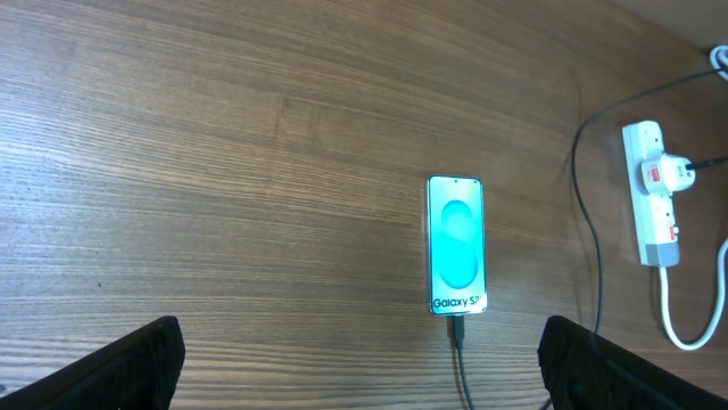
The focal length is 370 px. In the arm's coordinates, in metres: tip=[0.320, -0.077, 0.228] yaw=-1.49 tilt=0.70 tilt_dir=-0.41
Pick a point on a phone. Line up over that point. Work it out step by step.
Phone: pixel (456, 208)
Where the gripper would land: (257, 282)
Offset right in the picture ≈ 0.204 m
Offset up in the picture ≈ 0.076 m
Picture right, in the arm's axes = (cos(yaw), sin(yaw)) = (cos(-1.49), sin(-1.49)) = (0.081, -0.997)
Picture up, in the arm's axes = (-sin(yaw), cos(yaw)) = (0.997, 0.081)
Move = offset right * picture right + offset up * picture up = 0.204 * (0.081, -0.997) + 0.076 * (0.997, 0.081) = (0.092, -0.197) m
New position = tip + move = (0.320, -0.077) + (0.092, -0.197) = (0.412, -0.274) m
Length of the move = sqrt(0.092^2 + (-0.197)^2) = 0.217 m
Already lined up (within 0.02 m)? 0.217 >= 0.02, so no
